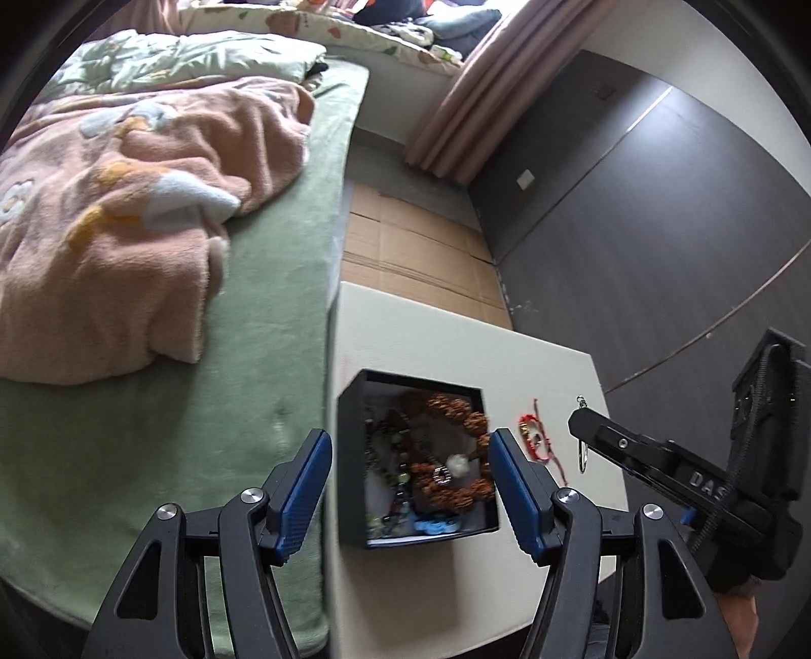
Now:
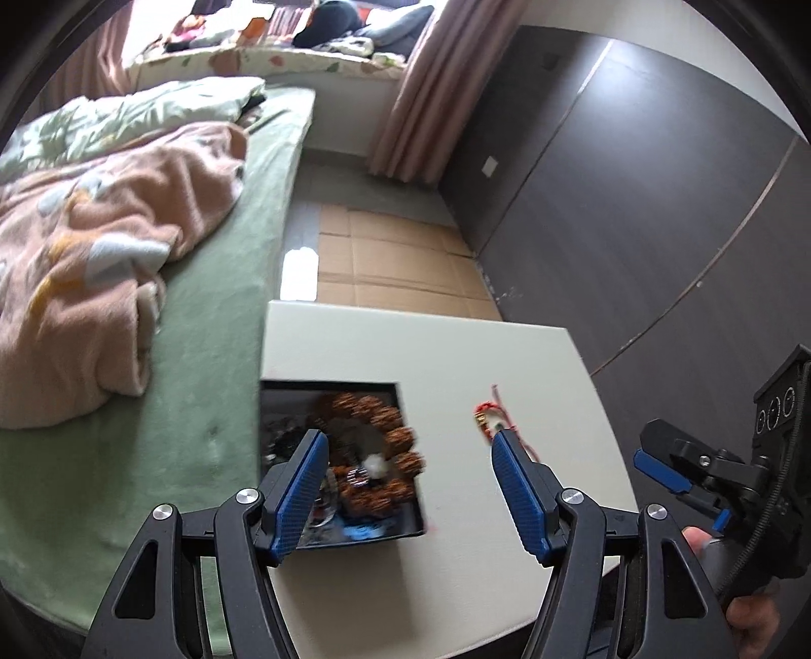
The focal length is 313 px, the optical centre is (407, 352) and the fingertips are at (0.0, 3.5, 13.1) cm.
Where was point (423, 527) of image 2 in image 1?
[497, 525]
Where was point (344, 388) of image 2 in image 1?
[429, 386]
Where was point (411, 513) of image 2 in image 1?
[482, 512]
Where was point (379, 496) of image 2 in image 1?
[462, 494]
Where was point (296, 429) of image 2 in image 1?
[376, 422]
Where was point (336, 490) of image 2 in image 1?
[416, 486]
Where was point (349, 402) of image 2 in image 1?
[443, 403]
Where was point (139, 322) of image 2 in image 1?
[209, 280]
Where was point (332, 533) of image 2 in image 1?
[404, 527]
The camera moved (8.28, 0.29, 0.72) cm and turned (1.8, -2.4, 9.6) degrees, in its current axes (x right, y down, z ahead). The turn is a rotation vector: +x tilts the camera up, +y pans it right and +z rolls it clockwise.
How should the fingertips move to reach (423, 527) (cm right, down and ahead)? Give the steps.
Match in image 1: (497, 525)
Lens distortion: too large to triangulate
Depth by eye ~ 17.9 cm
Right of the camera ~ 1.0 cm
Down from the camera ~ 11.3 cm
Offset = (right, down, depth) - fingertips = (1.0, 11.3, 17.9) - (0.0, 3.5, 13.1) = (1.0, 7.8, 4.8) cm
Is that point where the fingertips would close? no
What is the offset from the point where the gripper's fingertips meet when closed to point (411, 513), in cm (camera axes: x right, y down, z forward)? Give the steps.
Match in image 1: (482, 512)
Lens distortion: too large to triangulate
Depth by eye ~ 19.1 cm
Right of the camera ~ 0.3 cm
Down from the camera ~ 10.9 cm
Offset = (right, down, depth) - fingertips = (0.3, 10.9, 19.1) - (0.0, 3.5, 13.1) = (0.3, 7.4, 6.0) cm
Is that point where the fingertips would close? no
